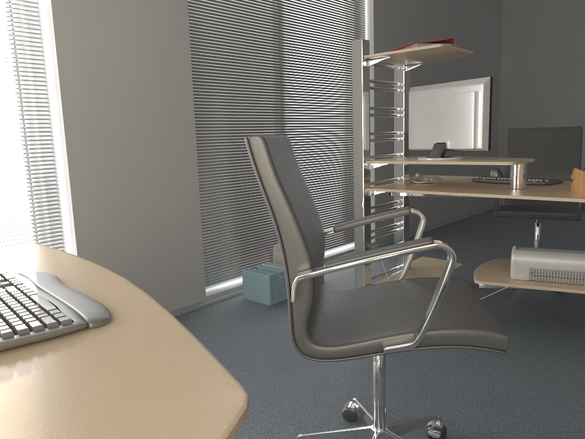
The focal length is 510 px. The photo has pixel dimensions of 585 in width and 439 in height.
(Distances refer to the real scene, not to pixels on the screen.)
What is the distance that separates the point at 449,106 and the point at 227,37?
1.50 meters

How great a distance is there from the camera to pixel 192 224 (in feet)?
10.2

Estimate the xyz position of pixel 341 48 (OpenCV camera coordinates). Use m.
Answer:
(0.41, -1.42, 4.21)

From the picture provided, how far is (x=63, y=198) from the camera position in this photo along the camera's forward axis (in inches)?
102

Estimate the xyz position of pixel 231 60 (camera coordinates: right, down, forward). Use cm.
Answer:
(-40, -105, 333)

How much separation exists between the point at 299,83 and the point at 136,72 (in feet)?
4.72

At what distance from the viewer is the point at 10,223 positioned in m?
2.39

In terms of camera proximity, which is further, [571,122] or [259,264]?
[571,122]

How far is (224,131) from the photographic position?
333 centimetres

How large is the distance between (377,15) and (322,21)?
0.71 metres

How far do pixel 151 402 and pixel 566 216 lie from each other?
3080mm

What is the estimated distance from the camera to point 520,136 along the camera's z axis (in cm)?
365

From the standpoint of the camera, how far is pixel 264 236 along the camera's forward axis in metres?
3.69

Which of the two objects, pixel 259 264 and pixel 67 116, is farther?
pixel 259 264

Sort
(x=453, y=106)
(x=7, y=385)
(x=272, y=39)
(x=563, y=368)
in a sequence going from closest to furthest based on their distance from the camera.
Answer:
(x=7, y=385)
(x=563, y=368)
(x=453, y=106)
(x=272, y=39)

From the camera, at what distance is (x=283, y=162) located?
4.69ft

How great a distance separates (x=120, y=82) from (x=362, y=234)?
1588 mm

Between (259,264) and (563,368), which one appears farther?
(259,264)

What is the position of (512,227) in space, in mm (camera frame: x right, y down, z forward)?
(2378, 83, 5470)

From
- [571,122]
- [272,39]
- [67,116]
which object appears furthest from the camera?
[571,122]

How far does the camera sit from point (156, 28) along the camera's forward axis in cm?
281

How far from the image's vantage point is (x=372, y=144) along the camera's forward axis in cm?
458

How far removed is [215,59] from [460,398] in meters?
2.41
